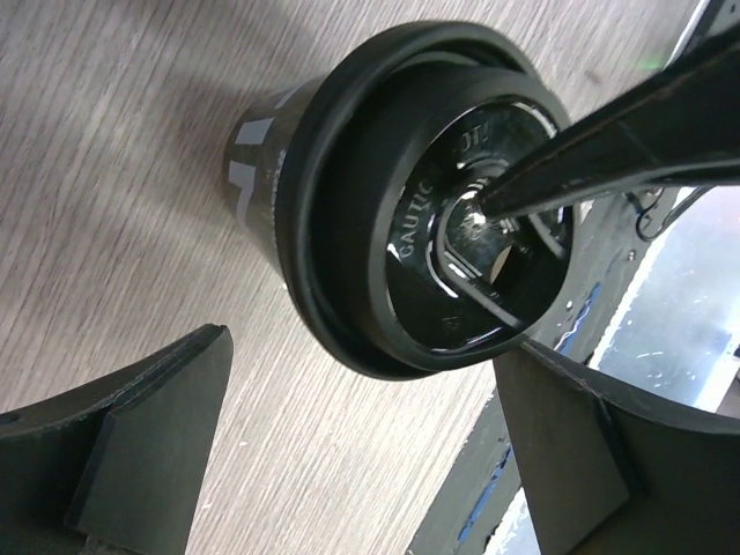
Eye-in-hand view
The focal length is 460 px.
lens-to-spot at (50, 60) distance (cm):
13.3
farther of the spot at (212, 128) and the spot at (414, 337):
spot at (212, 128)
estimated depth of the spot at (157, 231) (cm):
16.6
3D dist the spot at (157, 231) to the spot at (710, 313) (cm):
60.8
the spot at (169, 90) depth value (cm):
15.3
